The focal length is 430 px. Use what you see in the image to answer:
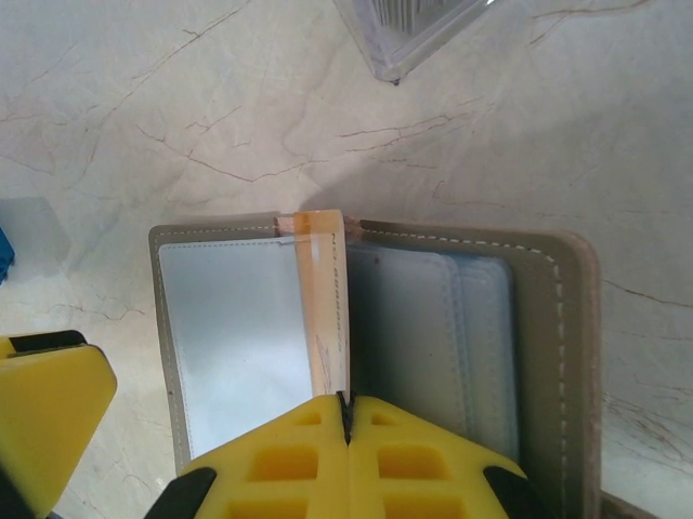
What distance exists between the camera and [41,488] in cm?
9.4

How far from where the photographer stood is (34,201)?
0.216 m

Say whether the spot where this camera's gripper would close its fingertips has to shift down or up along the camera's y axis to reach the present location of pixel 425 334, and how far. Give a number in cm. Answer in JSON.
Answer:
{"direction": "up", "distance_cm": 2.0}

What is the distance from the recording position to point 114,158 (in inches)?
6.86

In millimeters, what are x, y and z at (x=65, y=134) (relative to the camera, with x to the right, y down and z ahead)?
(-124, -57, 189)

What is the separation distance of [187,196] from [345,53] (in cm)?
7.9

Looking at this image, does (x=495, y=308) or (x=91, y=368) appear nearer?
(x=495, y=308)

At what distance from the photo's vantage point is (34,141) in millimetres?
204

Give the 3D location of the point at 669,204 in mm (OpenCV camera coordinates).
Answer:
(66, -11, 85)

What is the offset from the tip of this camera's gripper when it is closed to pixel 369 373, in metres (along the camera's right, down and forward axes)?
(0.006, -0.007, 0.014)

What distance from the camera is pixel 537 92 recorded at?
0.093 metres

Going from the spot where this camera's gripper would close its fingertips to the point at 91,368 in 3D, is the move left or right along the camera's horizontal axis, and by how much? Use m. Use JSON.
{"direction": "left", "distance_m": 0.071}

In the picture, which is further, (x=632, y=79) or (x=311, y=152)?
(x=311, y=152)

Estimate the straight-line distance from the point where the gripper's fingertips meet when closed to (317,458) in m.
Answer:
0.026

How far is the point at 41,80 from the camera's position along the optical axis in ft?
0.624

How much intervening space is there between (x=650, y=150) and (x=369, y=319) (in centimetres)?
6.9

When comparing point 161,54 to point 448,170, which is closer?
point 448,170

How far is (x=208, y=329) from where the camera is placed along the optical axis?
162 mm

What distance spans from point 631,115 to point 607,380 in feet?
0.192

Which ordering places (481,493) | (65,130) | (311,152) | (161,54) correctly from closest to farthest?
(481,493) < (311,152) < (161,54) < (65,130)

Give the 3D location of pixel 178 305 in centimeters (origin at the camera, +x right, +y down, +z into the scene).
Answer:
(-6.5, 1.8, 16.9)

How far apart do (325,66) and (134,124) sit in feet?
0.290

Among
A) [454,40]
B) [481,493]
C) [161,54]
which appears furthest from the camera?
[161,54]

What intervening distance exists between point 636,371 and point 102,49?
204 mm

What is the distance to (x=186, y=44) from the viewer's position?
14.2 centimetres

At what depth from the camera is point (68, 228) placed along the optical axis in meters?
0.204

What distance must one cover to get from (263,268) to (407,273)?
0.217 feet
